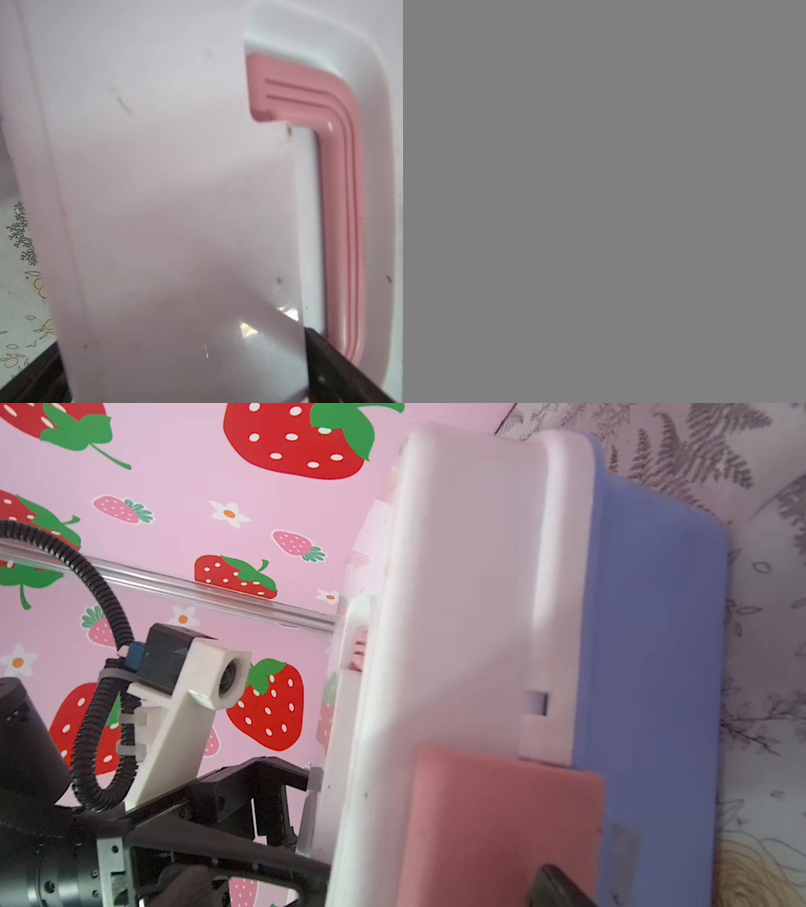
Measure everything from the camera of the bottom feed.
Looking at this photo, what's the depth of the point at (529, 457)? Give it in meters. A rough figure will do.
0.14 m
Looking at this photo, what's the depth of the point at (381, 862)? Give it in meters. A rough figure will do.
0.11 m
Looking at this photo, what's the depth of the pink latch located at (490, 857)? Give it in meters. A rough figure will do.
0.10 m
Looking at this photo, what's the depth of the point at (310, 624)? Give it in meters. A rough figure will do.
0.91 m
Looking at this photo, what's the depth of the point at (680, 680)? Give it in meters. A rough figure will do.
0.15 m
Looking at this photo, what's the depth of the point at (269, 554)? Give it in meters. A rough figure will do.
0.71 m
